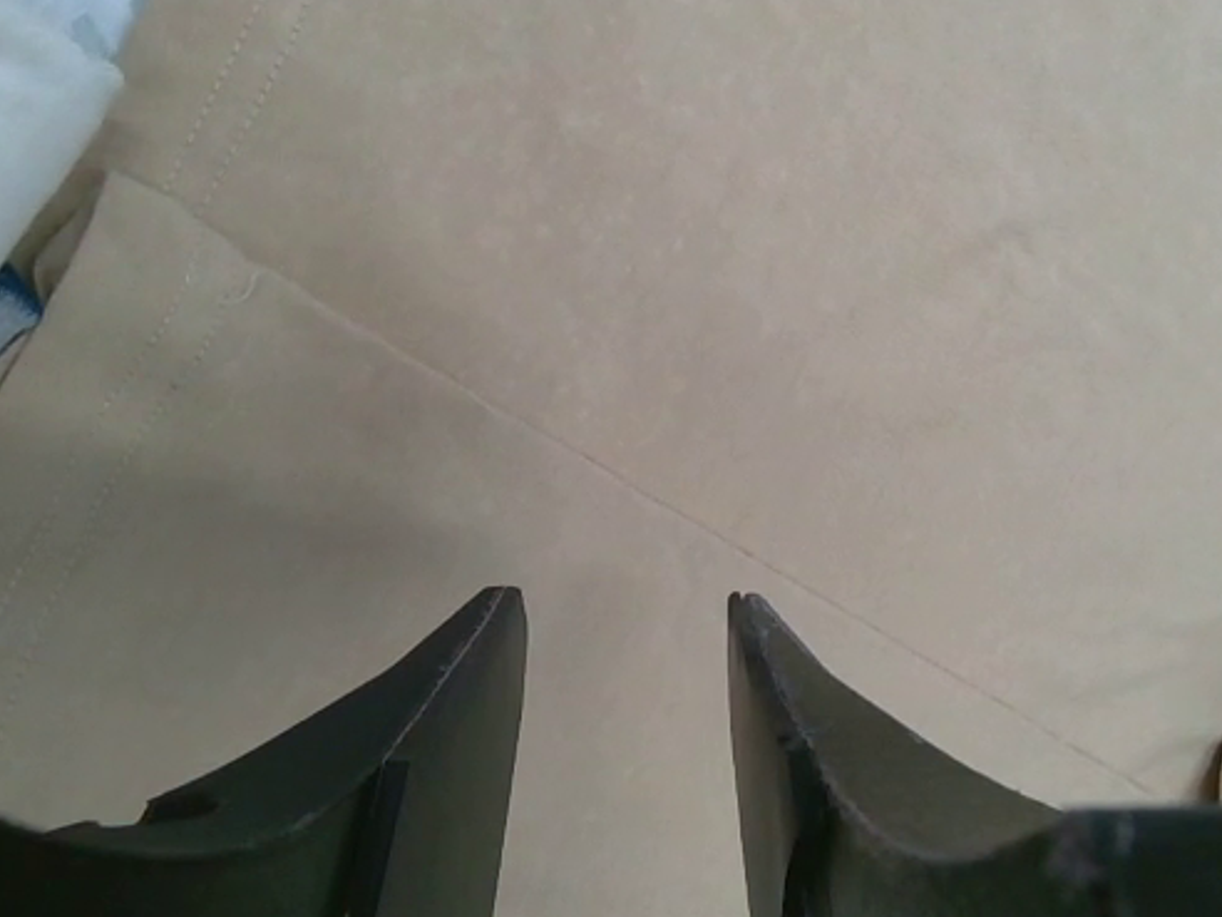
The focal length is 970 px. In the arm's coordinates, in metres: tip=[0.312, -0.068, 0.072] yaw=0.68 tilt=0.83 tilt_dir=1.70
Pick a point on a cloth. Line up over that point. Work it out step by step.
Cloth: at (786, 229)
Where the gripper would land: (481, 525)
Error right in the image ≈ 0.077 m
Error up in the image ≈ 0.064 m
Image right, in the arm's axes = (cos(yaw), sin(yaw)) = (cos(0.68), sin(0.68)) = (0.778, 0.629)
Image up, in the arm's axes = (-sin(yaw), cos(yaw)) = (-0.629, 0.778)
Move = error right × image right + error up × image up = 0.077 × (0.778, 0.629) + 0.064 × (-0.629, 0.778) = (0.020, 0.098) m
Target = tip + move = (0.312, -0.068) + (0.020, 0.098) = (0.332, 0.030) m
Distance to move = √(0.020² + 0.098²) = 0.100 m
Lined up to begin with (within 0.02 m)? 0.100 ≥ 0.02, so no
